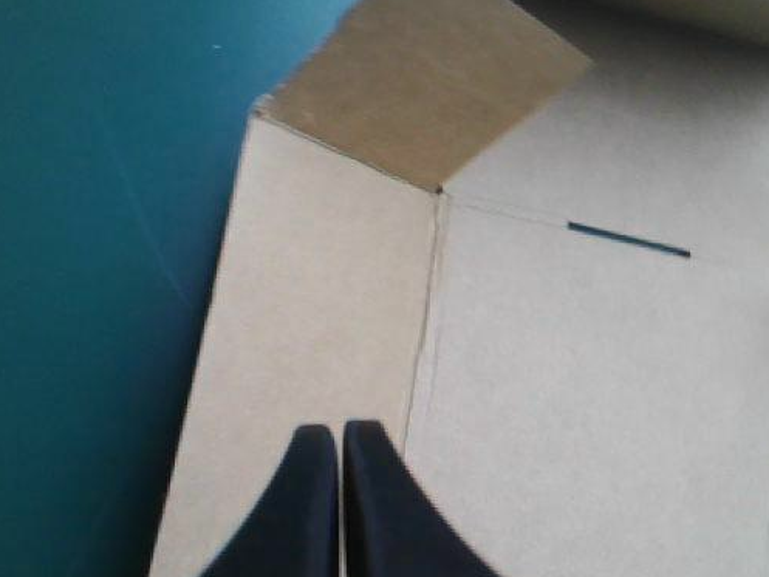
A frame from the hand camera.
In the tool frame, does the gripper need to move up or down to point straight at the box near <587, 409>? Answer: Down
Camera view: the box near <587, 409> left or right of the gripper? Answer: Right
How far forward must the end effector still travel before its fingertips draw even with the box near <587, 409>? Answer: ~7.3 in
